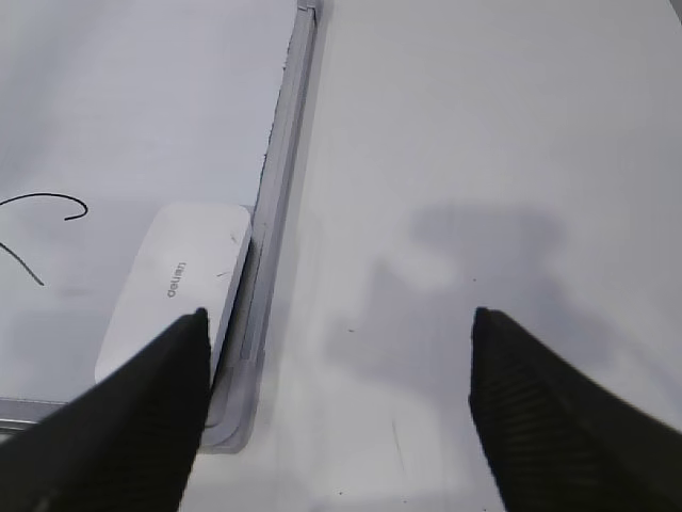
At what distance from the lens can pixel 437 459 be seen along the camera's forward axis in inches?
11.47

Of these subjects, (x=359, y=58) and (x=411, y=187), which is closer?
(x=411, y=187)

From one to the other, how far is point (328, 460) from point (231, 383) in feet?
0.226

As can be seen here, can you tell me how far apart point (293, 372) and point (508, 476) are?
23.4cm

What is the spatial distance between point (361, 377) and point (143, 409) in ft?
0.808

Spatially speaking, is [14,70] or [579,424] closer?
[579,424]

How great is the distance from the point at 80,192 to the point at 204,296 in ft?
0.533

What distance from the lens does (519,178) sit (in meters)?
0.400

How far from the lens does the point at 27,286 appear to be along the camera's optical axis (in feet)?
1.139

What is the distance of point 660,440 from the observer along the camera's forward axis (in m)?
0.071

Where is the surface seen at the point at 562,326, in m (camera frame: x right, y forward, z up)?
(0.138, 0.333, -0.057)

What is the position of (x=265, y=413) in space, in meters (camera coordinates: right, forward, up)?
(-0.046, 0.308, -0.104)

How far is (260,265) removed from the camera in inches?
13.77

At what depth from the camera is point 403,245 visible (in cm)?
37.0

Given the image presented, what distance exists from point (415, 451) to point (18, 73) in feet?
1.531

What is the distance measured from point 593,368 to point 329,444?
16.3cm

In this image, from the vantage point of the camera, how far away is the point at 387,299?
0.347m

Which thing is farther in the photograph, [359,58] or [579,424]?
[359,58]

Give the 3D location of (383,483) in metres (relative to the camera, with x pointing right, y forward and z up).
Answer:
(0.021, 0.285, -0.134)

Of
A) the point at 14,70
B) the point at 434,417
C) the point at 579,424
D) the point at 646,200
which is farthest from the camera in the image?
the point at 14,70

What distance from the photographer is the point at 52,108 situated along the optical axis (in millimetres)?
449

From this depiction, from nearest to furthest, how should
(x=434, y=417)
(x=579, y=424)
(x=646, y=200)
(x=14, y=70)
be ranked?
(x=579, y=424) < (x=434, y=417) < (x=646, y=200) < (x=14, y=70)

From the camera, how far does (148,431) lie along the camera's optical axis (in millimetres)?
84
